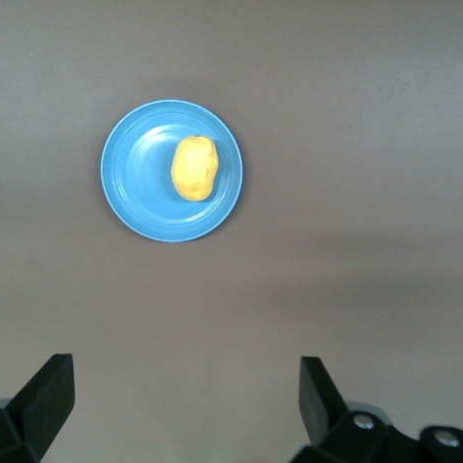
### On which side of the gripper does the blue plate near x=139, y=151 appear in the picture, right or left?
Left

### As seen in this image, should the gripper go up or down to move away from the blue plate near x=139, y=151?
Down

### If the gripper were moved 30 centimetres forward, would its fingertips stop short of the potato near x=195, y=168? Answer yes or no.
Yes

